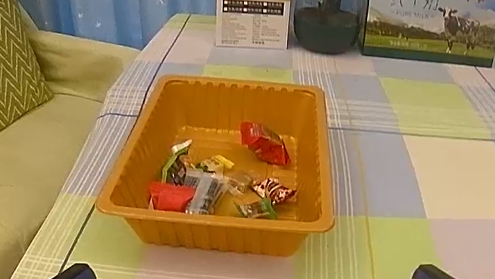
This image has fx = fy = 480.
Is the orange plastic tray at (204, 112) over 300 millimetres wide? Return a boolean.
False
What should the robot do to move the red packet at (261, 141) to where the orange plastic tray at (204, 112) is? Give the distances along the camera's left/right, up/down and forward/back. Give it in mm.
75 left; 40 up; 66 forward
